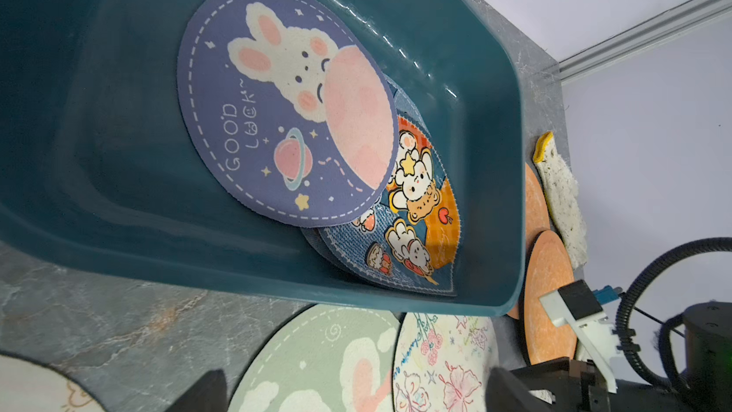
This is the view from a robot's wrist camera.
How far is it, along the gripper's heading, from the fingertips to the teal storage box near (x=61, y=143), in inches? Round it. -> 3in
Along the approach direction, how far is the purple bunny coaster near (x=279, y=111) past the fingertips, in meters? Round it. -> 0.16m
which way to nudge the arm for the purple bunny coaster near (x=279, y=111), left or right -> left
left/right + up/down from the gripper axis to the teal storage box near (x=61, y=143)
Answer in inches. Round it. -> left 6in, then up 2in
